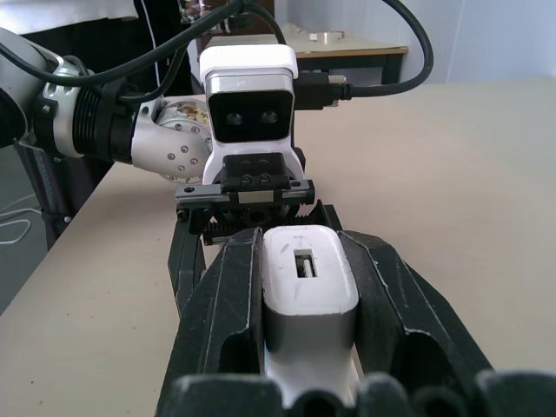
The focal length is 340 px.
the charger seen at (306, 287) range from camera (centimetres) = 8
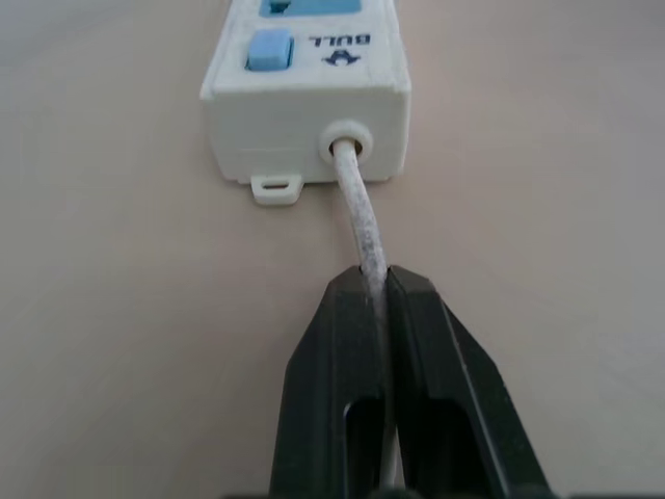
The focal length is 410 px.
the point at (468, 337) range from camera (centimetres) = 7
